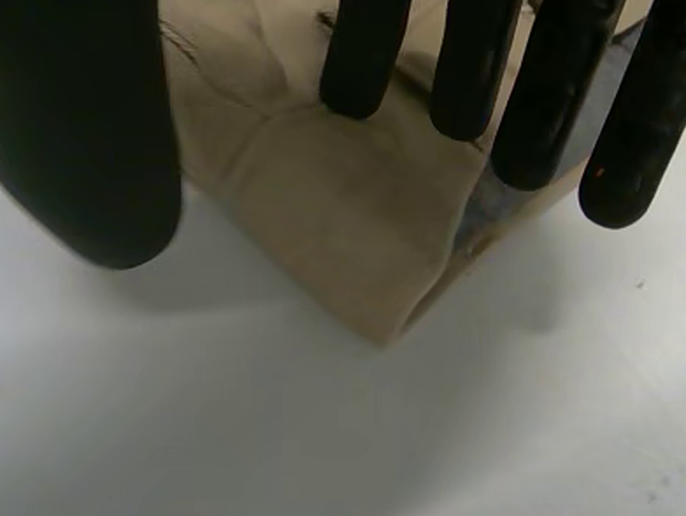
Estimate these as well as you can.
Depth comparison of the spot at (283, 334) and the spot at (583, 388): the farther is the spot at (583, 388).
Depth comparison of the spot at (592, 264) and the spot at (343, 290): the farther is the spot at (592, 264).
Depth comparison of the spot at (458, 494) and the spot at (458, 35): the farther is the spot at (458, 35).
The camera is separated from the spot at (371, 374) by 13 centimetres.
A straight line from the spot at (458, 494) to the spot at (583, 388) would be 4 centimetres long.
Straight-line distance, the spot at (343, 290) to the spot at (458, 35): 6 centimetres.
